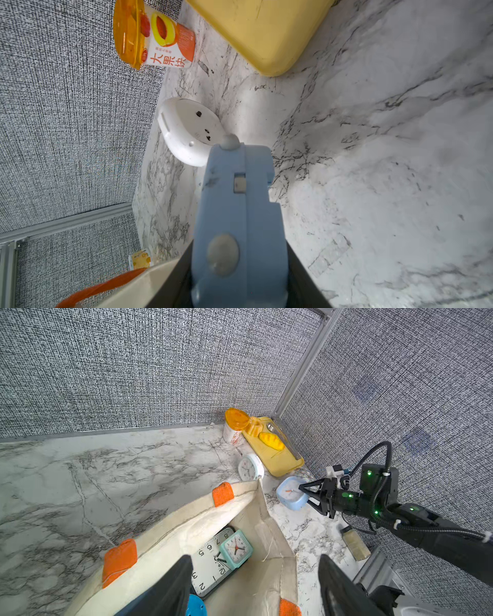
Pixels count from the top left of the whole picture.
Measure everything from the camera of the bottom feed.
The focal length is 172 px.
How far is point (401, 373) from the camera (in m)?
0.525
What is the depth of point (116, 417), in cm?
52.4
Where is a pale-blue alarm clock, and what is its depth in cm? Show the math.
Position in the image: (290, 493)
Edge pixels: (283, 481), (305, 504)
Span in pixels = sqrt((305 - 283)**2 + (504 - 481)**2) = 32 px
Physical span ~ 9.2 cm
Distance = focal length * physical span / span in pixels = 172 * 9.2 / 32 = 49.4 cm
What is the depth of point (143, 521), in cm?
41.6
